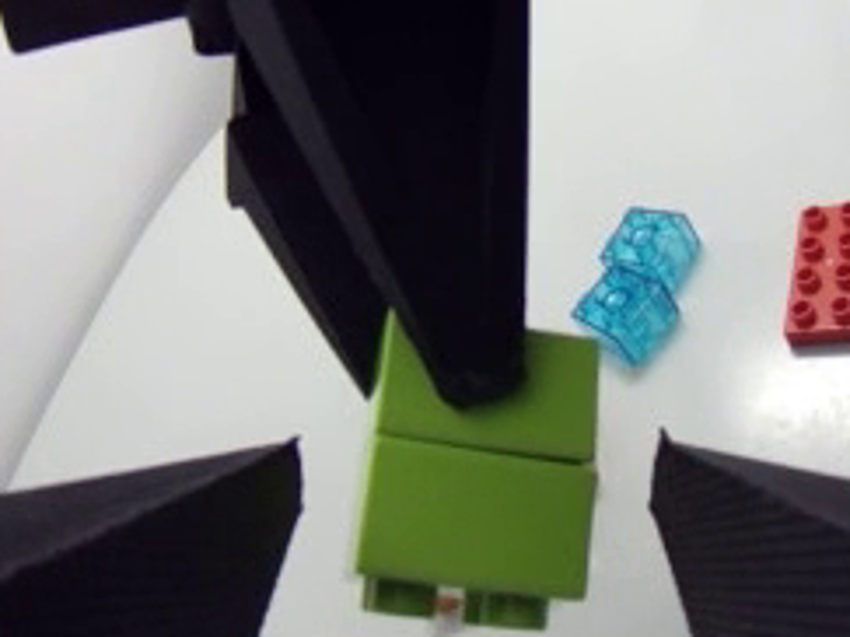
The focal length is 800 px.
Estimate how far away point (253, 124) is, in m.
0.16
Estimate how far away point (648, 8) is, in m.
0.52
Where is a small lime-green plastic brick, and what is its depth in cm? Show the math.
Position in the image: (473, 516)
Opposite edges: (365, 507), (587, 541)
Size in pixels = √((587 − 365)² + (541 − 507)²) = 225 px
True size ≈ 3.0 cm
Distance from the camera = focal length × true size ÷ size in pixels = 800 × 3.0 ÷ 225 = 10.7 cm
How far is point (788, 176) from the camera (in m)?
0.34
